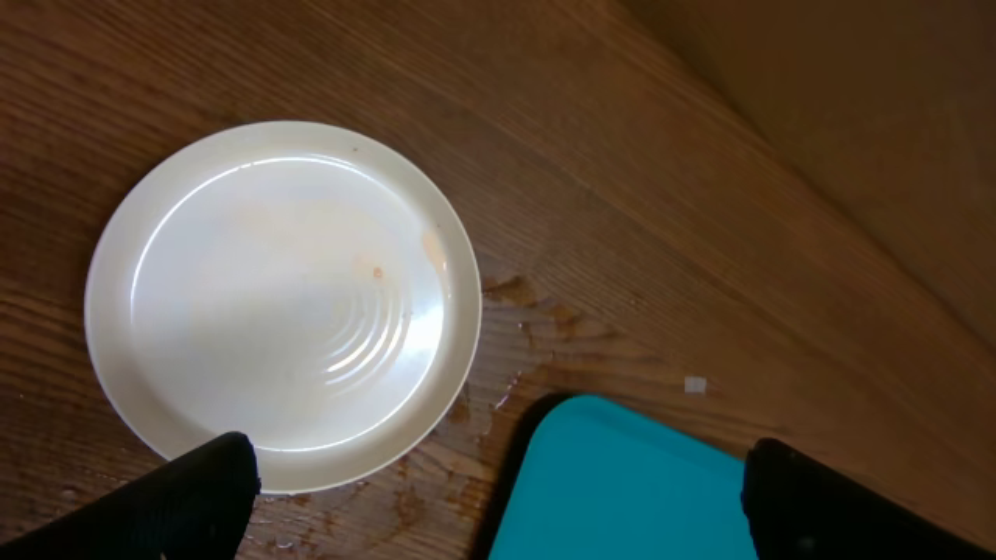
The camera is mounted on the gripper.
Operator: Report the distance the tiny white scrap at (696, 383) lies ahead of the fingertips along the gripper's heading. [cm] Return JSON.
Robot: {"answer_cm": 27.4}
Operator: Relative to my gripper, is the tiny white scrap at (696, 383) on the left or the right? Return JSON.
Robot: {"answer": "right"}
